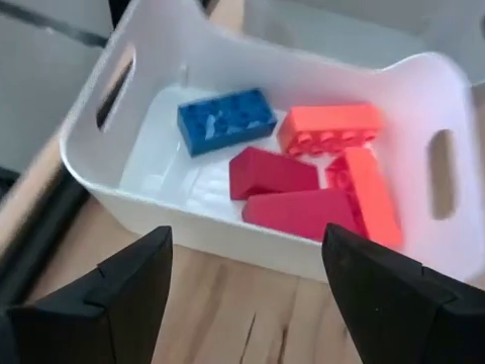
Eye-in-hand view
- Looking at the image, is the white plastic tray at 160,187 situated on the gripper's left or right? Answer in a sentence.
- Relative to the gripper, the white plastic tray at 160,187 is on the left.
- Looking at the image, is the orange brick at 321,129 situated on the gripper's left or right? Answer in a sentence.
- Relative to the gripper, the orange brick at 321,129 is on the right.
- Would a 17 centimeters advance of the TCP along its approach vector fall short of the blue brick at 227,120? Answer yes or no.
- No.
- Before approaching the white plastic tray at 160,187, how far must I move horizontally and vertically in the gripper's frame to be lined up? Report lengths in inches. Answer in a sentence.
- To line the gripper up with the white plastic tray at 160,187 in its own frame, it should move 1.9 inches left and 0.9 inches down.
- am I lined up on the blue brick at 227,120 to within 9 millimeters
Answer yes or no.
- No.
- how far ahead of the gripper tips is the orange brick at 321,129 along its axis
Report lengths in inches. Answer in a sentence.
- The orange brick at 321,129 lies ahead of the gripper tips, along the gripper axis, by 4.8 inches.
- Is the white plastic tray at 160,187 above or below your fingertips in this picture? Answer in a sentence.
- The white plastic tray at 160,187 appears above the fingertips in the picture.
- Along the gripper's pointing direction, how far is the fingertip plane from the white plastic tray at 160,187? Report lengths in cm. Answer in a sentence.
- In the gripper's forward direction, the gap from the tips to the white plastic tray at 160,187 measures 11.2 centimeters.
